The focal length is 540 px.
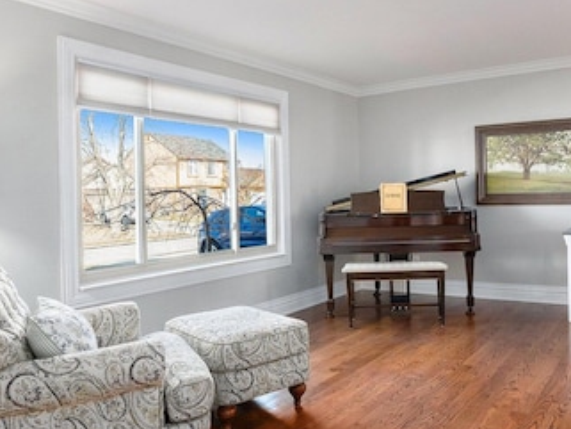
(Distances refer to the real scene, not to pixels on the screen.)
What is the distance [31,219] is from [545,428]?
319 cm

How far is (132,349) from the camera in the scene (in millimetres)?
2194

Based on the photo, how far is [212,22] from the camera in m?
4.16

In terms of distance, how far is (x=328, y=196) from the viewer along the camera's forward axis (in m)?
6.06

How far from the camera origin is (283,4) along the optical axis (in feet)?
12.2

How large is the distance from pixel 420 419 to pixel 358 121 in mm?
4355

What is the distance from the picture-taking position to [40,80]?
372 centimetres

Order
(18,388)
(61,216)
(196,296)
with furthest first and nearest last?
(196,296) > (61,216) > (18,388)

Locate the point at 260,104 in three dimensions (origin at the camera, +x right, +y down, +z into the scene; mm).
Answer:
(-205, -1060, 5279)

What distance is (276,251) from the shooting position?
552 cm

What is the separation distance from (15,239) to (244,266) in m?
1.96

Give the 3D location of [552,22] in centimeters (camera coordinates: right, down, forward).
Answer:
(206, -149, 383)

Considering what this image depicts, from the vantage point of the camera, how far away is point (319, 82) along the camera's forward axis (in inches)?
231

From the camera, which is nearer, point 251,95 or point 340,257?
point 251,95

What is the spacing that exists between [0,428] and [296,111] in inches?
164

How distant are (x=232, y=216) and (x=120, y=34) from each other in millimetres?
1787

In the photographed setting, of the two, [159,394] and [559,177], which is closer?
[159,394]

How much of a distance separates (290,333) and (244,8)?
225 centimetres

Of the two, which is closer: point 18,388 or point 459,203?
point 18,388

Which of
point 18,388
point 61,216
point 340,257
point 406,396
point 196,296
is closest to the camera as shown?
point 18,388

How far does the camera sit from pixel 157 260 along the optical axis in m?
4.56

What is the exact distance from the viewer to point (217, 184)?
504 cm

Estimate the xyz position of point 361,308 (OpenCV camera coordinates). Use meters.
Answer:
(0.80, 0.96, 5.48)
